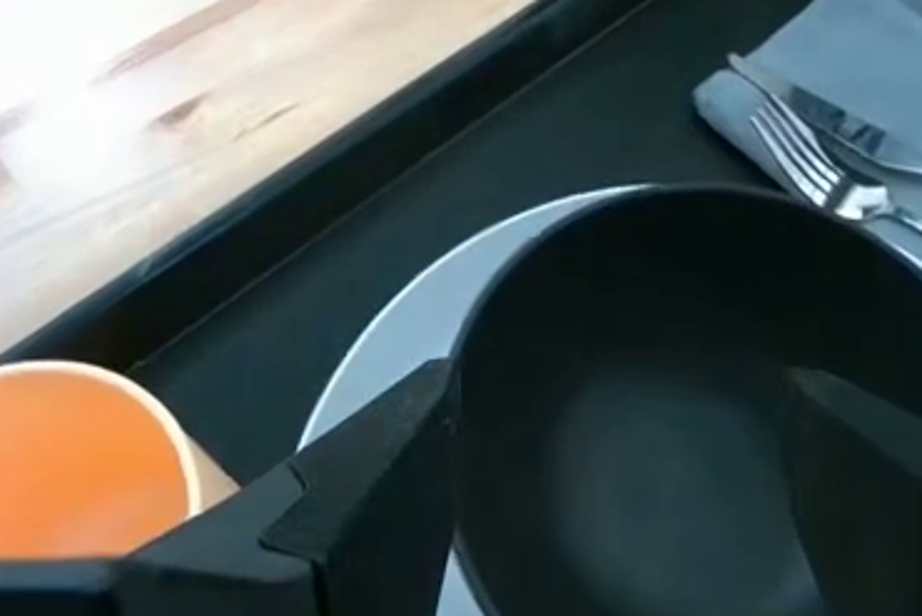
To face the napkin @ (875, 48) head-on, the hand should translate 5.6 inches to the right and 0.7 inches up.
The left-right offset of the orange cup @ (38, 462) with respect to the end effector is 5.7 inches to the left.
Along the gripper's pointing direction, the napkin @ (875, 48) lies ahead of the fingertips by 11.5 inches.
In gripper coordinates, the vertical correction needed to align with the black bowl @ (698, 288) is 1.9 inches down.
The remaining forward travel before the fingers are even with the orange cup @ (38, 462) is 3.3 inches.
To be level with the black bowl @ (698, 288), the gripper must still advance 6.2 inches.
